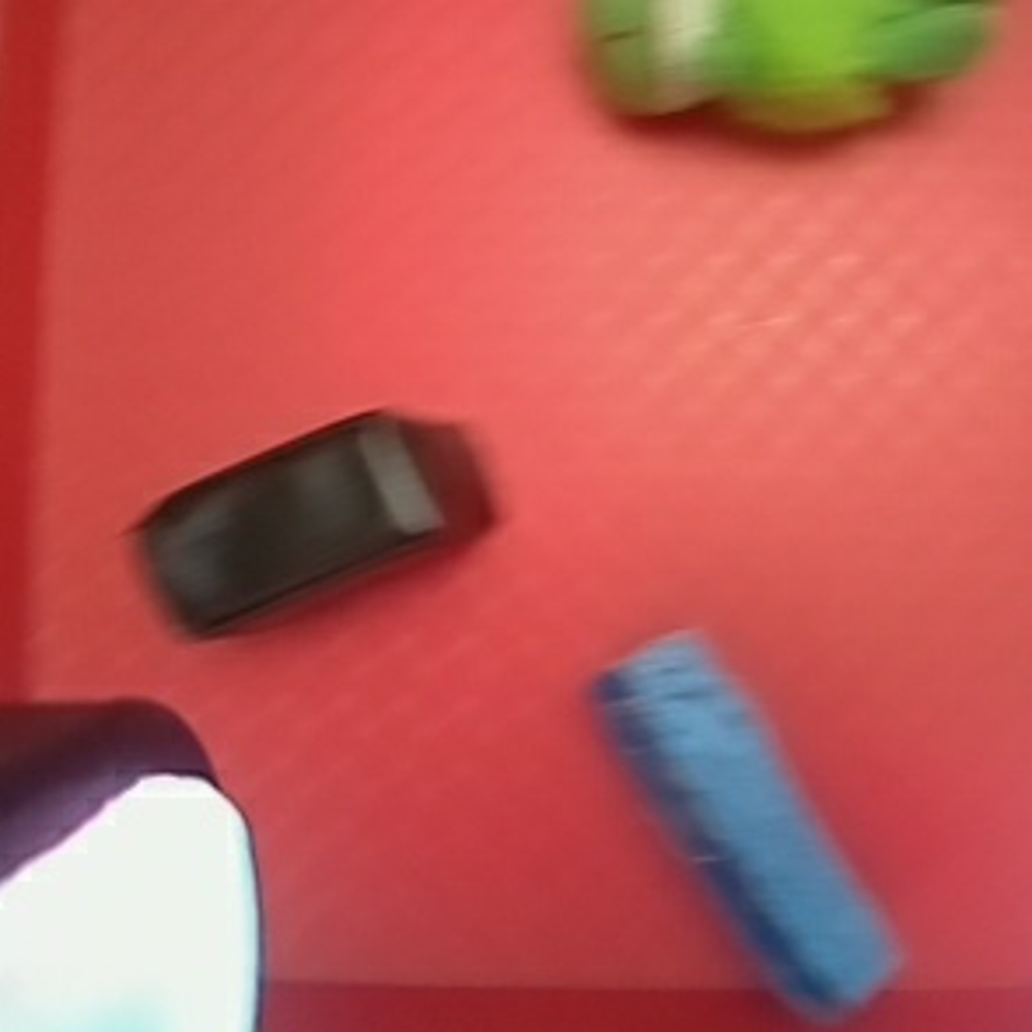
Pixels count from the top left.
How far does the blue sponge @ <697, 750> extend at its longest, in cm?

around 6.9 centimeters

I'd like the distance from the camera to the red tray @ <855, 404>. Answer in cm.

Roughly 22.8 centimeters.

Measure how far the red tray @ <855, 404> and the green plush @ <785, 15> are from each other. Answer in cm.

About 7.6 centimeters, straight-line.

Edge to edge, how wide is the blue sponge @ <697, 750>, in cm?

Around 2.2 centimeters, I'd say.

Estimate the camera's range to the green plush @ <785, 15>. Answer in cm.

I'd estimate 20.1 centimeters.

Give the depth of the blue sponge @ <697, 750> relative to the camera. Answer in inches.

That's 7.6 inches.

